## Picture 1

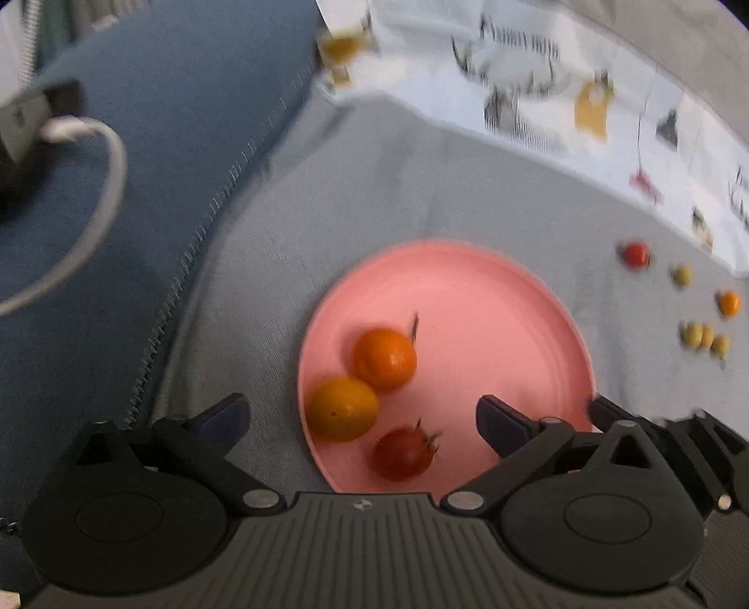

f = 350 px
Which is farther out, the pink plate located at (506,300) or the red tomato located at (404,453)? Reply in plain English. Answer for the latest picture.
Of the pink plate located at (506,300) and the red tomato located at (404,453), the one farther from the camera is the pink plate.

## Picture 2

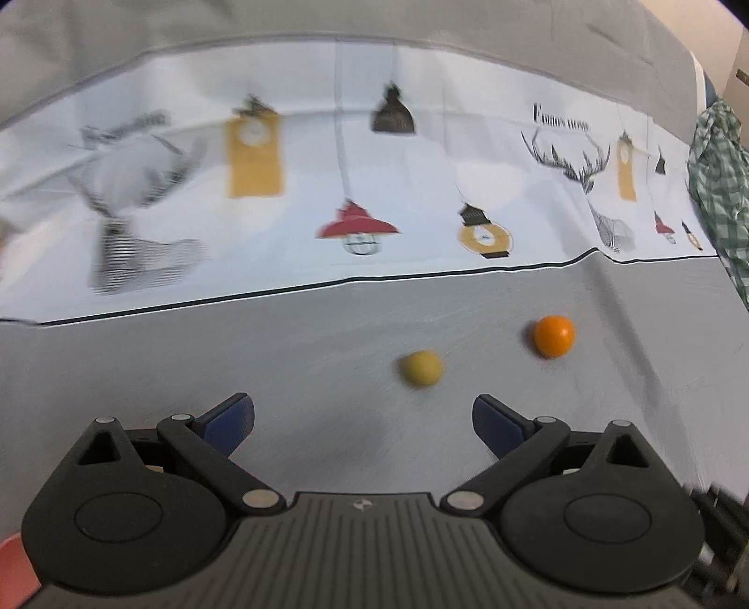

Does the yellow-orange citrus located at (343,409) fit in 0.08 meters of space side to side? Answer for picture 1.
yep

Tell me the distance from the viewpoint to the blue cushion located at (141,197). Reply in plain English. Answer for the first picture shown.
The camera sees the blue cushion located at (141,197) at a depth of 0.141 meters.

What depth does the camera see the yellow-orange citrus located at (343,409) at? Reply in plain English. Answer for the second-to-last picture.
The z-distance from the camera to the yellow-orange citrus located at (343,409) is 0.174 meters.

